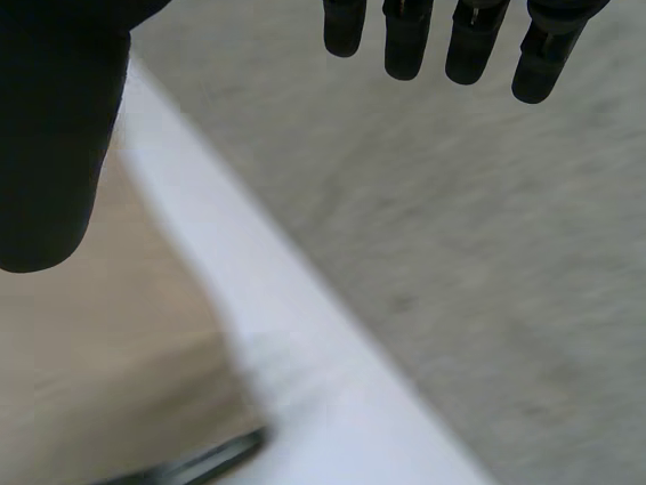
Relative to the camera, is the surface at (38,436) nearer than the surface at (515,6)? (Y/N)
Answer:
Y
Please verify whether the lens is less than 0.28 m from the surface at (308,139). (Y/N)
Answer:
N
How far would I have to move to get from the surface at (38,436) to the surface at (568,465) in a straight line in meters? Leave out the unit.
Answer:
0.544
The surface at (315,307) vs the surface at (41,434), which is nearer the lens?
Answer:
surface at (41,434)
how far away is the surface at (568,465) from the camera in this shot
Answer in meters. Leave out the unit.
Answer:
0.523
